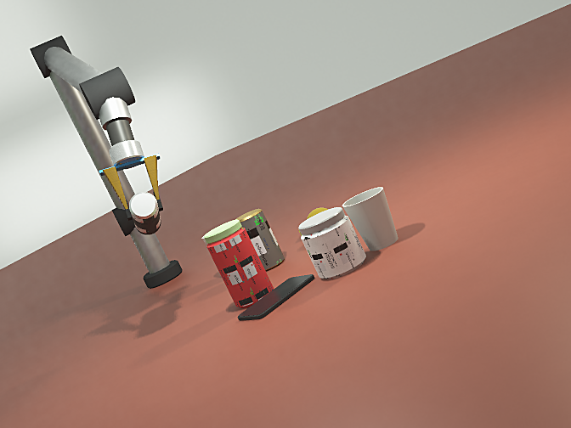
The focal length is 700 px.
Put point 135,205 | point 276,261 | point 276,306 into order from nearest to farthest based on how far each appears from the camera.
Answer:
point 276,306 < point 135,205 < point 276,261

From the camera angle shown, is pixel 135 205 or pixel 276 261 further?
pixel 276 261

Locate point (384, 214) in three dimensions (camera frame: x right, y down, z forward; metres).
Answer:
(0.172, 0.001, 1.226)

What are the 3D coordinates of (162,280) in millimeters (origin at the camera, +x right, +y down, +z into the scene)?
(-323, 175, 1835)

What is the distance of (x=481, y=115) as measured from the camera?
2.131 meters

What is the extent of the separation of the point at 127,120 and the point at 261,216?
13.17 inches

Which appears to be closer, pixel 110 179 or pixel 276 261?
pixel 110 179

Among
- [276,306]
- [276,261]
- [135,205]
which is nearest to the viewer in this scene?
[276,306]

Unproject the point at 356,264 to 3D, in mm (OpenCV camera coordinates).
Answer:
(119, 85, 1186)

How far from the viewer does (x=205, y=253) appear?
2.004 m

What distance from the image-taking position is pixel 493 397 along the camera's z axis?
24.72 inches

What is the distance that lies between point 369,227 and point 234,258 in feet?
0.794

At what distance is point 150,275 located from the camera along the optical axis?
1.840 metres

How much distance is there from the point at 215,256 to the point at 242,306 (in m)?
0.103

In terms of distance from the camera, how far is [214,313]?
132.5 centimetres

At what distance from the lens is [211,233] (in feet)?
4.139

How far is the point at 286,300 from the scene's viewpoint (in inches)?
47.15

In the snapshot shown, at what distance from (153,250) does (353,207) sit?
0.790 meters

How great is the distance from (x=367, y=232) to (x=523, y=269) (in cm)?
39.2

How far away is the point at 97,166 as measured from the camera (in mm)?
1801

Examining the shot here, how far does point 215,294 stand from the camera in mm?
1473

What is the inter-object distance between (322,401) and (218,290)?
0.749m

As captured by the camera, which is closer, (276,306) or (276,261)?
(276,306)
